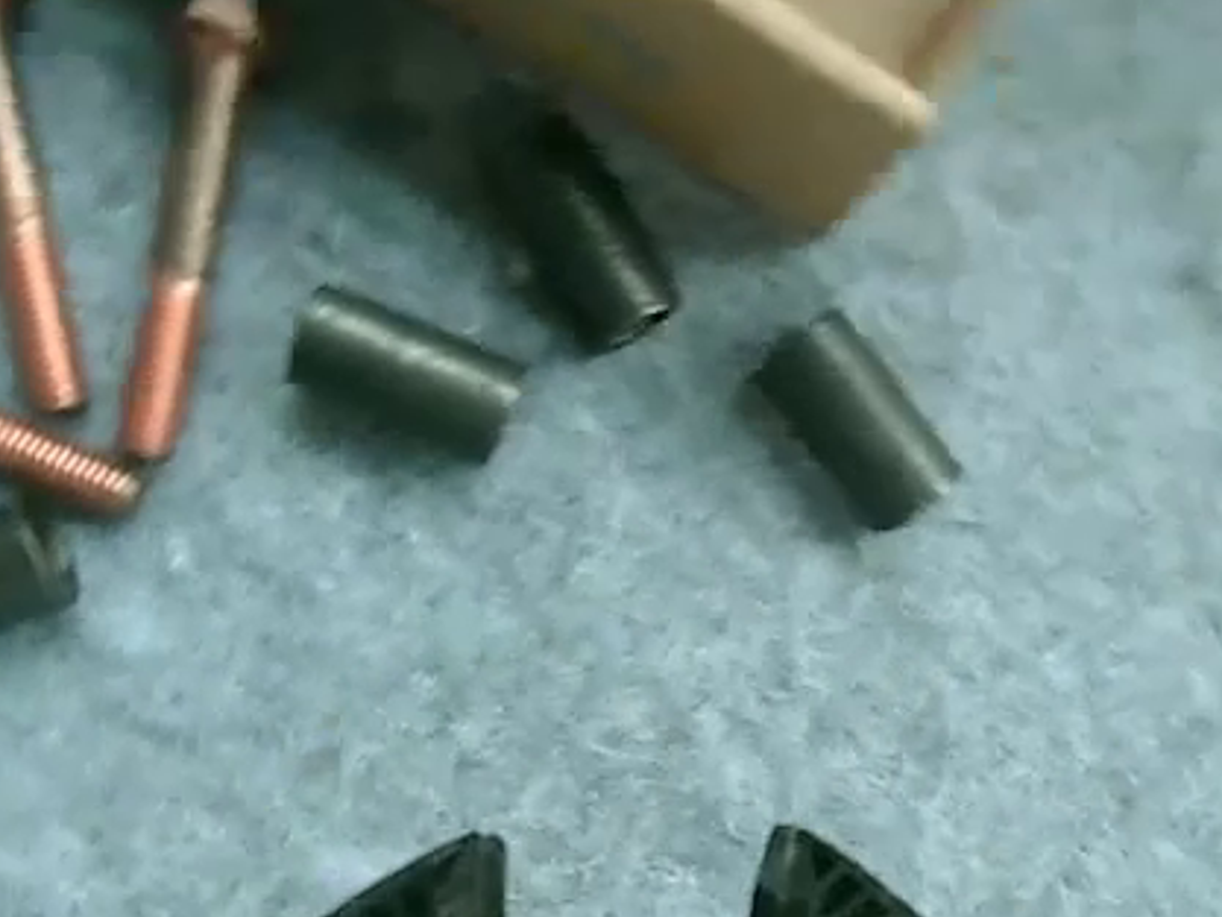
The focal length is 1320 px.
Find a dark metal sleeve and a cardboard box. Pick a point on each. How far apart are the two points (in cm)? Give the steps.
Dark metal sleeve: pixel (839, 396), depth: about 21.2 cm
Cardboard box: pixel (772, 45), depth: about 17.1 cm
Gap in the image plane: about 4.2 cm
Depth gap = 21.2 - 17.1 = 4.1 cm
Straight-line distance = sqrt(gap in the image plane^2 + depth gap^2) = sqrt(4.2^2 + 4.1^2) = 5.9 cm
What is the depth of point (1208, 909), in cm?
23.7
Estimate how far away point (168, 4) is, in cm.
21.2
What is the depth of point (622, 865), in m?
0.22
